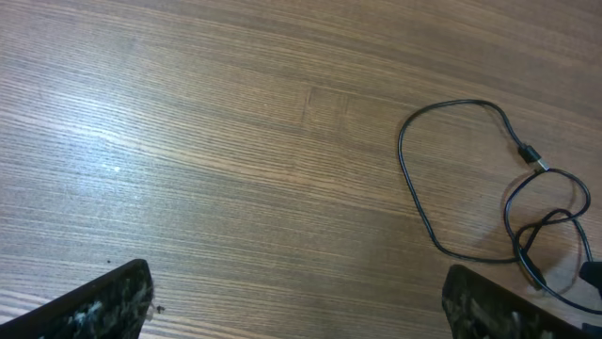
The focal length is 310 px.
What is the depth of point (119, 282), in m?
0.08
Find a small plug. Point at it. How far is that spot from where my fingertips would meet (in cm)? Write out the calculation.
Where the fingertips would meet: at (298, 278), depth: about 9.5 cm
Small plug: at (528, 152), depth: about 30.7 cm
Forward = object depth - fingertip depth = 30.7 - 9.5 = 21.2 cm
Right of the fingertips: about 23.2 cm
Down from the fingertips: about -5.3 cm
Total distance = sqrt(forward^2 + right^2 + down^2) = sqrt(21.2^2 + 23.2^2 + (-5.3)^2) = 31.9 cm
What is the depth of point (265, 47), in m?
0.29
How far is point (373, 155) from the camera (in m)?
0.29
